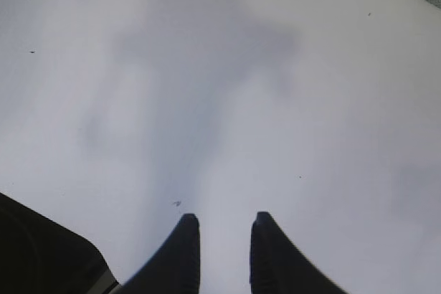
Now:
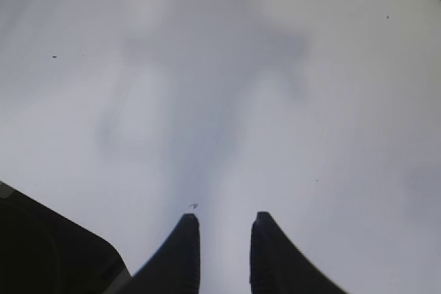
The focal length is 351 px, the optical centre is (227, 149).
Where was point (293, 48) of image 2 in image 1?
[280, 46]
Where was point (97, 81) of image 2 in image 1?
[79, 77]
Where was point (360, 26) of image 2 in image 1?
[347, 25]
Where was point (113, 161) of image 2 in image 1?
[96, 160]
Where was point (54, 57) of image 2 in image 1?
[32, 52]
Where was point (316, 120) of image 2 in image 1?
[303, 119]
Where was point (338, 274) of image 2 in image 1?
[324, 273]
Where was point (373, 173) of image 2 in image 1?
[359, 172]
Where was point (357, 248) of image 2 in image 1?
[343, 247]
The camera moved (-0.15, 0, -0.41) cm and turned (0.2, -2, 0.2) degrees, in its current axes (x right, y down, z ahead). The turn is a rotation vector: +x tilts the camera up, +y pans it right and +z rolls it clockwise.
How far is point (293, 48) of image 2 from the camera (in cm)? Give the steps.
In image 1: (280, 46)
Lens distortion: small
Without the rotation = (280, 46) rotated by (-0.2, 2, -0.2) degrees = (292, 47)
Parallax in x = 292 - 293 = -1 px, too small to triangulate
Depth by eye ≈ 34.1 cm
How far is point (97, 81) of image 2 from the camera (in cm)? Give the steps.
In image 1: (79, 77)
Lens distortion: small
Without the rotation = (79, 77) rotated by (-0.2, 2, -0.2) degrees = (93, 80)
Parallax in x = 93 - 97 = -4 px, too small to triangulate
Depth by eye ≈ 33.7 cm
